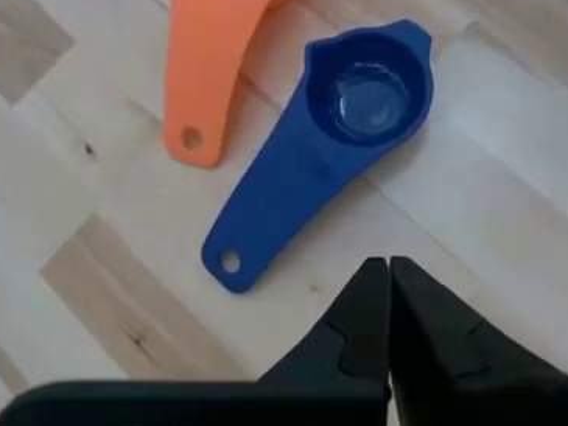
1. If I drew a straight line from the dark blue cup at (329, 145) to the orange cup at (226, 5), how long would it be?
0.072 m
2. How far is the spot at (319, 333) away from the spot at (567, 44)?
0.199 m
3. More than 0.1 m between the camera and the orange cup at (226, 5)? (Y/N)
Y
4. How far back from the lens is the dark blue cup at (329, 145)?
0.202 m
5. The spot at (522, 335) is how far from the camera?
0.193 m
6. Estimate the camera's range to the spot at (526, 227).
0.198 m
